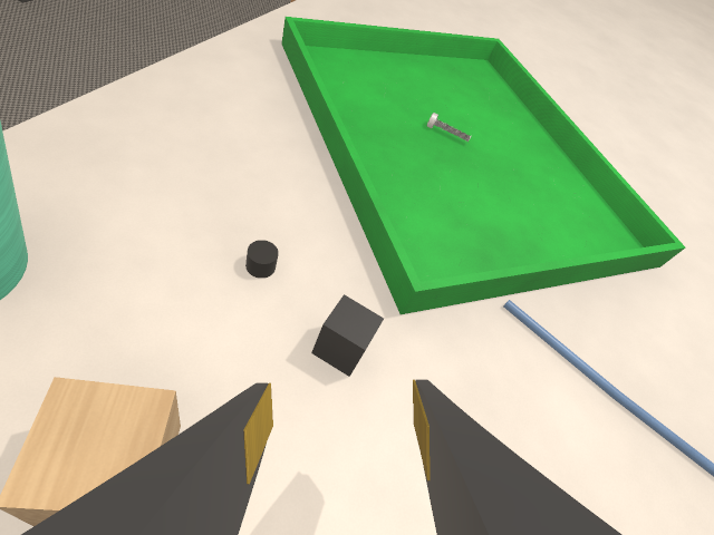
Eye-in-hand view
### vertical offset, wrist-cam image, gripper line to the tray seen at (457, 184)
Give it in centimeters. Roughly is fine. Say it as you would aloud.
up: eight centimetres

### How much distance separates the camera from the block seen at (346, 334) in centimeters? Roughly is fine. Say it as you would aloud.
twenty centimetres

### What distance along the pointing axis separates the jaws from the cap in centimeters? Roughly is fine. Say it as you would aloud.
eight centimetres

